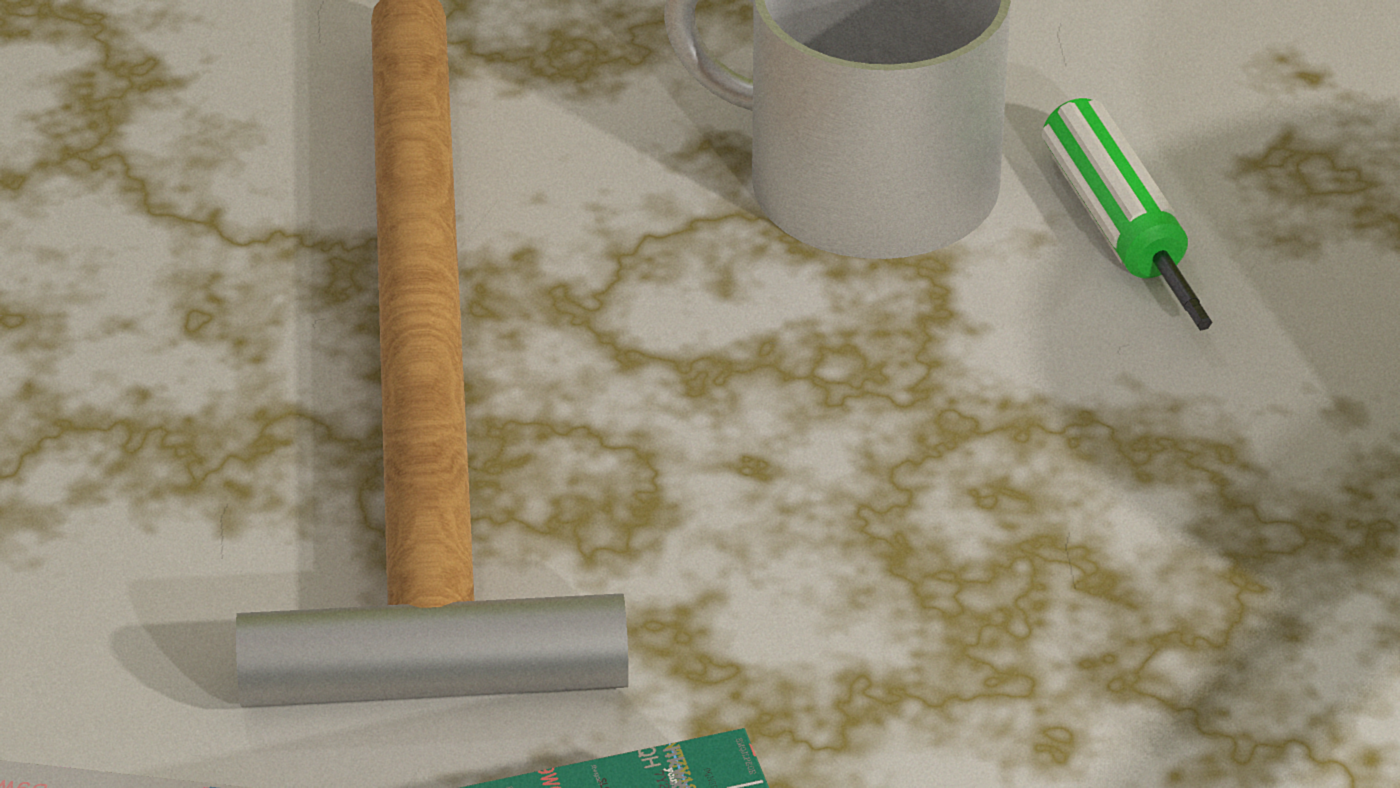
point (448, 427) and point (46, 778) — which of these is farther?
point (448, 427)

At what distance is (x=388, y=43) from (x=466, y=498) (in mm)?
215

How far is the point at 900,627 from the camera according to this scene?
1.285 metres

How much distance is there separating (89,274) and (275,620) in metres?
0.199

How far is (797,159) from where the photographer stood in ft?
4.577

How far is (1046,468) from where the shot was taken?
4.382ft

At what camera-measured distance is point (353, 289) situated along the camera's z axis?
1.398 metres

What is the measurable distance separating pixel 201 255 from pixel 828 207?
0.200 meters

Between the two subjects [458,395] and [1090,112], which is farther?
[1090,112]

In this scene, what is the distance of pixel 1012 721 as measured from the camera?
1256mm

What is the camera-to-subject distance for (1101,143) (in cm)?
141.7

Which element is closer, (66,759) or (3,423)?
(66,759)

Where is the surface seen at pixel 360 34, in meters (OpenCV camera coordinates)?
(-0.115, -0.122, 1.497)

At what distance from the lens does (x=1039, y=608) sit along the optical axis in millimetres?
1291

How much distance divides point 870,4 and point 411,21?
15.2 centimetres

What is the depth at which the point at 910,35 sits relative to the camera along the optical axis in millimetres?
1445

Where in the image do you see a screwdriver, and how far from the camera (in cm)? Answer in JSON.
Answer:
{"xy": [1121, 196], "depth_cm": 139.7}

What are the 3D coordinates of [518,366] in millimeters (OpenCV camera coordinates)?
(-56, -9, 1370)
